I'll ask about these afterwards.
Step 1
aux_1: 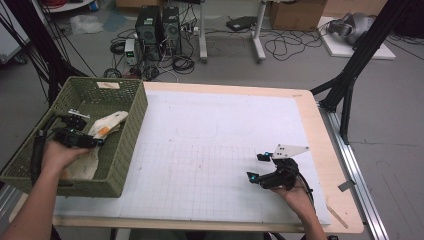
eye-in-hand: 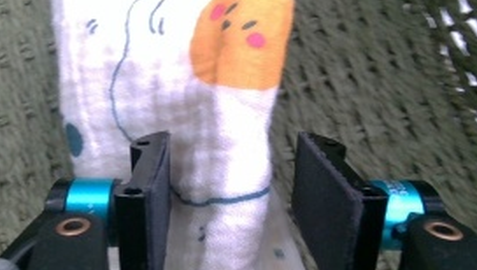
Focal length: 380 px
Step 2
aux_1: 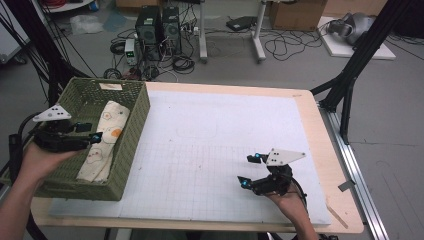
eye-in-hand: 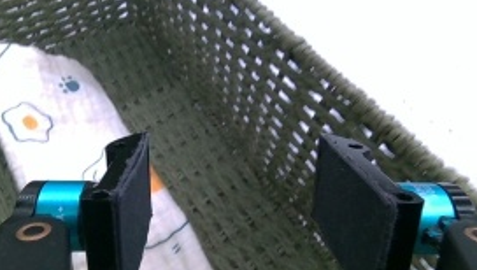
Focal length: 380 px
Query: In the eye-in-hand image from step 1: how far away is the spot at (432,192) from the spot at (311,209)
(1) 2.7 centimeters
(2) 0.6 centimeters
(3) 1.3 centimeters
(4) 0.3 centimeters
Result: 1
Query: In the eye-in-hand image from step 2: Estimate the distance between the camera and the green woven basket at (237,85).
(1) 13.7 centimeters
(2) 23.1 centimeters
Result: 2
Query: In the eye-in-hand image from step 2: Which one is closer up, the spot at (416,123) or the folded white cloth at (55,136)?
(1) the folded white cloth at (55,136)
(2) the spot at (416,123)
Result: 1
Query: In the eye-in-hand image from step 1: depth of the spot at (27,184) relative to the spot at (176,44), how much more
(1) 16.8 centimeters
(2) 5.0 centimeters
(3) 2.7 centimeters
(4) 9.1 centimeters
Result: 3
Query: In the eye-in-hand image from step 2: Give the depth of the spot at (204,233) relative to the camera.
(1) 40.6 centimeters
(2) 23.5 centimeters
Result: 2
